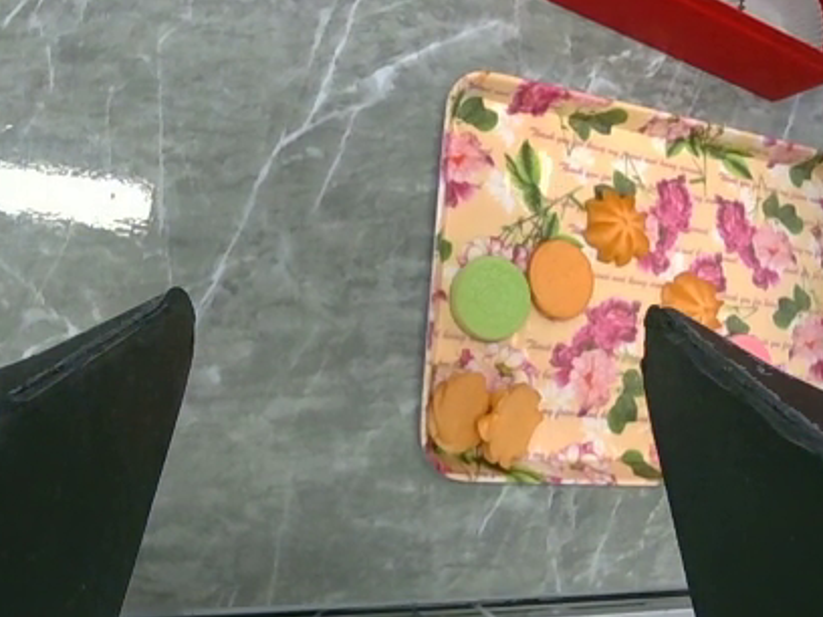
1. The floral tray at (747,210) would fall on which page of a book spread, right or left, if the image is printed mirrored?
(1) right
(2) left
(2)
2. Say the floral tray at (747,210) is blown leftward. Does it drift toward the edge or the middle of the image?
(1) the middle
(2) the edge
(1)
